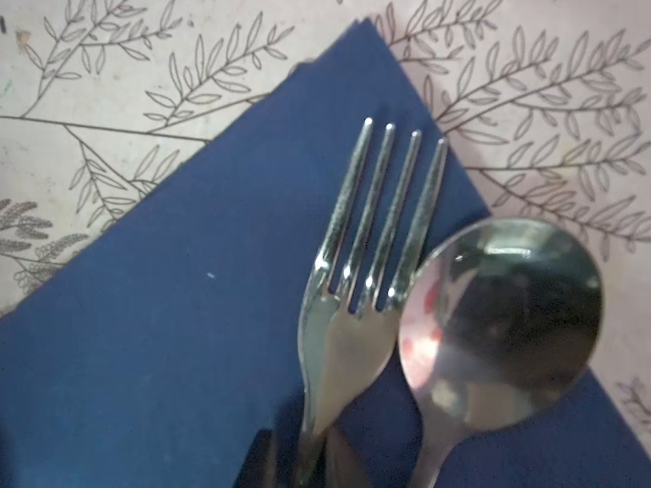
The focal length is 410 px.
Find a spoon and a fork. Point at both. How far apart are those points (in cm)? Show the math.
Spoon: pixel (503, 306), depth ≈ 8.2 cm
Fork: pixel (345, 342), depth ≈ 9.3 cm
Gap in the image plane ≈ 3.2 cm
Depth gap = 9.3 − 8.2 = 1.1 cm
Total distance = √(gap in the image plane² + depth gap²) = √(3.2² + 1.1²) = 3.4 cm
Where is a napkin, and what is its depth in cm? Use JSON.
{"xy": [95, 415], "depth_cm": 10.9}
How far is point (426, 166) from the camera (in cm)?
9.1
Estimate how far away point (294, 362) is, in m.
0.097
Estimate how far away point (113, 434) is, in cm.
10.8
